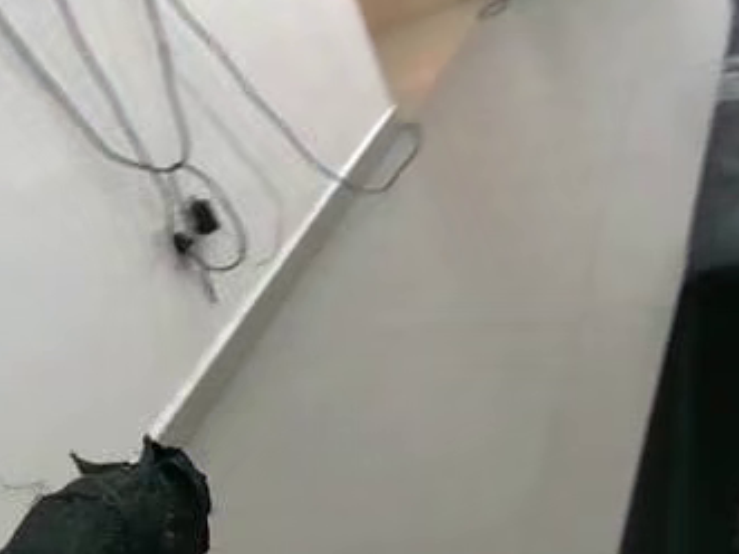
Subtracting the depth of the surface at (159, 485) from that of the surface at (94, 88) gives 138.5 cm.
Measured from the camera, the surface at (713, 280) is 31.4 cm away.
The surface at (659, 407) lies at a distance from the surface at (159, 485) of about 26.8 cm.
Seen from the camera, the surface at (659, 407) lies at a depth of 32.7 cm.
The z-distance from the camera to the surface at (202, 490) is 10.5 cm.
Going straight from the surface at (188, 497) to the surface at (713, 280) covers 25.8 cm.
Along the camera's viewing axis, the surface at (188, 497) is 9.8 cm out.
